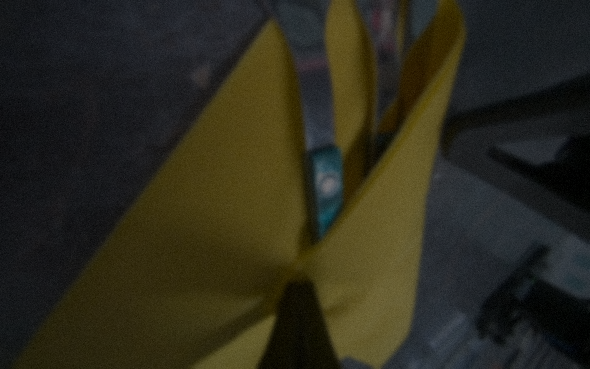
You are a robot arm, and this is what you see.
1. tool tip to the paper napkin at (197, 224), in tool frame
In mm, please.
Left by 31mm / up by 46mm / back by 9mm
